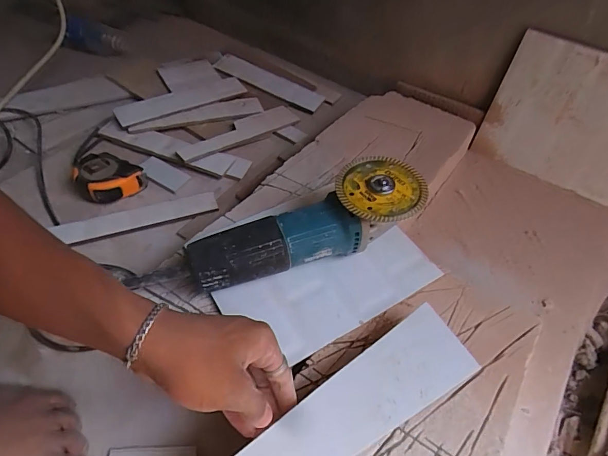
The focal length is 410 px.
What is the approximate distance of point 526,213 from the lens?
0.676 m

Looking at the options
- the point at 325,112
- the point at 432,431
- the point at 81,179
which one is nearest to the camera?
the point at 432,431

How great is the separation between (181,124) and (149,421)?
19.64 inches

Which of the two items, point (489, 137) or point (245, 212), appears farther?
point (489, 137)

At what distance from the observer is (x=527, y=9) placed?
0.597m

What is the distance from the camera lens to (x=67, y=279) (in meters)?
0.282

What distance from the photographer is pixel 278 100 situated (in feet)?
2.647

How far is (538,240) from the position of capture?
641 millimetres

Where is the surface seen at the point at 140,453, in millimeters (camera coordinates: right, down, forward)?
(-168, 232, 420)

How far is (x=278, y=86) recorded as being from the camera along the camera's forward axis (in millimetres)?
827

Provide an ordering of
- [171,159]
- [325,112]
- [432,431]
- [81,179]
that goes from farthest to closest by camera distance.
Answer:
[325,112] → [171,159] → [81,179] → [432,431]

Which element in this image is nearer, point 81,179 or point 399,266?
point 399,266

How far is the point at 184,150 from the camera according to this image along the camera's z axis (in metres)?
0.680

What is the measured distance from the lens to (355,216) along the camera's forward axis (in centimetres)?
44.0

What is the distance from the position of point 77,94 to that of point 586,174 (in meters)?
0.928

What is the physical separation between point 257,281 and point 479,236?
1.236 feet

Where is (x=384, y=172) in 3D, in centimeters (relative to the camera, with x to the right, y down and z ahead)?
(9.3, -6.4, 46.9)

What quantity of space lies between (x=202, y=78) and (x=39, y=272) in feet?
2.105

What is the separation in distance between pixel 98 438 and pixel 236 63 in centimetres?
70.1

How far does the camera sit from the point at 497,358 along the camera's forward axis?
436 millimetres

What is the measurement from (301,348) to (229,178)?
0.358 m

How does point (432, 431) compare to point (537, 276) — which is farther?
point (537, 276)

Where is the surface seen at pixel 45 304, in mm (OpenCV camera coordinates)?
(-176, 52, 279)
